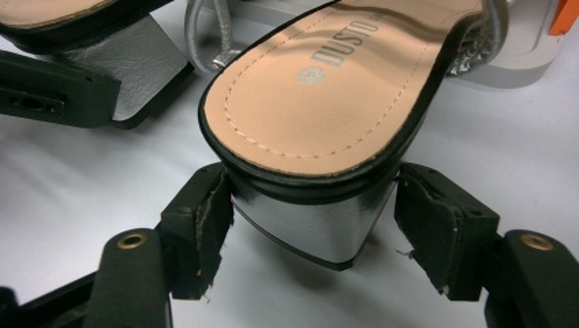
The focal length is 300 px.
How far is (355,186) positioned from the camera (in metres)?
0.063

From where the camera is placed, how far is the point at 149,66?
13.8cm

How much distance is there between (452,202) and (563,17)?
13.7 centimetres

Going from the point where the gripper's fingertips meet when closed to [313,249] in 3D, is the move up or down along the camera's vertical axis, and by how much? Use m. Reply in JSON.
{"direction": "down", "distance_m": 0.019}

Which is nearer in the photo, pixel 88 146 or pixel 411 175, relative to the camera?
pixel 411 175

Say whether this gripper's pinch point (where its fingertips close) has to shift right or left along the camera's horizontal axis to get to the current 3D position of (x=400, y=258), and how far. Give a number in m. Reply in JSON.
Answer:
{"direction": "right", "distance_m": 0.033}

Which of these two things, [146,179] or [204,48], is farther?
[204,48]

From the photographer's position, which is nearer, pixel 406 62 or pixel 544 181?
pixel 406 62

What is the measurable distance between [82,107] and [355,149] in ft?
0.372

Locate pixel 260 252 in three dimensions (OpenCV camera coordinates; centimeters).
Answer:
(-1.2, 3.5, 11.9)

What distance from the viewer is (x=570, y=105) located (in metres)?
0.134

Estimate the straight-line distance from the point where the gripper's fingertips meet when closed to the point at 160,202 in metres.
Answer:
0.073

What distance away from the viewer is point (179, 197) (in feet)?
0.225

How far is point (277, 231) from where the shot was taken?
85 mm

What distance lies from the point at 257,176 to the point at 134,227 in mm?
96

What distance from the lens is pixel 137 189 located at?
0.142 meters

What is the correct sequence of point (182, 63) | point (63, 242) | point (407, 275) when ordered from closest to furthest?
1. point (407, 275)
2. point (63, 242)
3. point (182, 63)

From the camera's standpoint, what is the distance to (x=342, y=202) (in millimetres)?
66

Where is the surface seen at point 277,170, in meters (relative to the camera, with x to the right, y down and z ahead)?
(-0.002, 0.001, 0.063)

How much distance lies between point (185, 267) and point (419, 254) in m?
0.057

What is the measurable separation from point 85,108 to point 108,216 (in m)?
0.050

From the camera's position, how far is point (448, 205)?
0.215ft

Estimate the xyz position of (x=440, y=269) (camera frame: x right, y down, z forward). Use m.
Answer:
(0.034, 0.024, 0.067)

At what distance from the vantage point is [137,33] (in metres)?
0.128

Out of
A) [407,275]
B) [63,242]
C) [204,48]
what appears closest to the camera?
[407,275]

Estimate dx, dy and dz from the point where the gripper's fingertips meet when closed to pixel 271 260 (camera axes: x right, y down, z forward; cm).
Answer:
(-1.6, 3.1, 0.4)
